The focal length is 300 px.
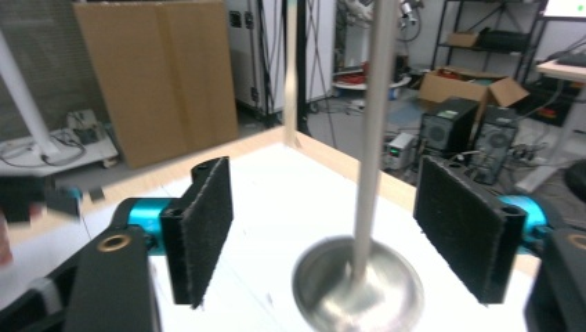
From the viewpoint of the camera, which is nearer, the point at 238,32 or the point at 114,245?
the point at 114,245

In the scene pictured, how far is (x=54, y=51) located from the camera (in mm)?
1930

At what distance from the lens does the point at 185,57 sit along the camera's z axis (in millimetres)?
1766

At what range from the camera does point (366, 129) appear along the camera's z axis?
9.63 inches

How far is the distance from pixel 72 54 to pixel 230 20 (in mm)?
1094

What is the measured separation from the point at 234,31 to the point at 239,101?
0.57m

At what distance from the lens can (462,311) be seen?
1.028 ft

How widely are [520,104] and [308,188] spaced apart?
278.2cm

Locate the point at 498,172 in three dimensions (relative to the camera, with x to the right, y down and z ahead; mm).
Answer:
(1093, 36, 1589)

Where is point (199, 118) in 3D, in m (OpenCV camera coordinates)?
(-0.621, -0.313, 1.997)

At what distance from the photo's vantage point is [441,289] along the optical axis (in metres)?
0.34

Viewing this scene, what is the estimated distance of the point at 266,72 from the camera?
4.437ft

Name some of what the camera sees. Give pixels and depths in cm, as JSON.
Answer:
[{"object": "pole", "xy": [376, 139], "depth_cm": 24.6}]

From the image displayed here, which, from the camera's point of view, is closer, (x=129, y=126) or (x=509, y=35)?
(x=129, y=126)

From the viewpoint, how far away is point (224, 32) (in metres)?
1.84

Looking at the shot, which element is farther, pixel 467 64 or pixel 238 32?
pixel 467 64

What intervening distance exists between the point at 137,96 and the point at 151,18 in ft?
1.40

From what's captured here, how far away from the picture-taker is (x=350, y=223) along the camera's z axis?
0.43 meters
